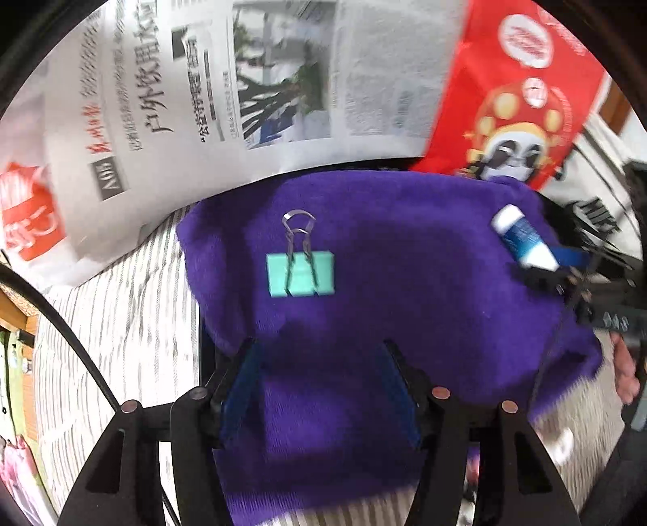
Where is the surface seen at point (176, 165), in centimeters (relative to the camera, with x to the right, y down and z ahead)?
(-7.2, -5.9, 10.1)

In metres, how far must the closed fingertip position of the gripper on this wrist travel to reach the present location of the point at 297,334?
0.026

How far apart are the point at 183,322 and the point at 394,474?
0.174m

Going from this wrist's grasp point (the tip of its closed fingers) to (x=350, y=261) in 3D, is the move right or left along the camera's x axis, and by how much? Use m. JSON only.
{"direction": "right", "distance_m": 0.023}

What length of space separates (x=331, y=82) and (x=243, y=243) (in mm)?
127

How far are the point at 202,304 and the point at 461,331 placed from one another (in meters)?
0.172

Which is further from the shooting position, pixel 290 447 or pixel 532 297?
pixel 532 297

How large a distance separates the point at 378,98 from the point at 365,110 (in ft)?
0.047

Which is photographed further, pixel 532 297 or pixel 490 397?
pixel 532 297

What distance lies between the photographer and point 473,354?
0.149 metres

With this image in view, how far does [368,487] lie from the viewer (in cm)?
10.8

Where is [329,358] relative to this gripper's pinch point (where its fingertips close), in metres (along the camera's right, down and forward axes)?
(0.007, 0.012, 0.016)

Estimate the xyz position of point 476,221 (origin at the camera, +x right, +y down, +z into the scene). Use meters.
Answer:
(0.157, -0.060, 0.206)

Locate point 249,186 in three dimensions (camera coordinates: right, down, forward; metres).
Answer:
(-0.050, -0.068, 0.164)

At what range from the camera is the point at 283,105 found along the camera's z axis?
4.94 inches

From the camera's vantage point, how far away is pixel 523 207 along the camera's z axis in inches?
7.80

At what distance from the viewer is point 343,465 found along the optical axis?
116 millimetres

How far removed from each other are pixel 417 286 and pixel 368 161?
4.22 inches

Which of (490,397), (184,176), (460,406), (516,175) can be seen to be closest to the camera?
(460,406)

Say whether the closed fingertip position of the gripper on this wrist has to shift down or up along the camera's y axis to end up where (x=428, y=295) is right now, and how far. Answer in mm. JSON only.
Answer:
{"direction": "up", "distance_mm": 24}

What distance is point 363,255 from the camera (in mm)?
181

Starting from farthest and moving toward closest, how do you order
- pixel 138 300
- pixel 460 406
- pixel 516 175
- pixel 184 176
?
pixel 516 175
pixel 138 300
pixel 184 176
pixel 460 406

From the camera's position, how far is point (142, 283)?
0.171 metres

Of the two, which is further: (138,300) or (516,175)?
(516,175)

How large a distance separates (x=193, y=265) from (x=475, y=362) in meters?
0.201

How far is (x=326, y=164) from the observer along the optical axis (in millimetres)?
167

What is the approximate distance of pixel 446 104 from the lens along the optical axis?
0.465ft
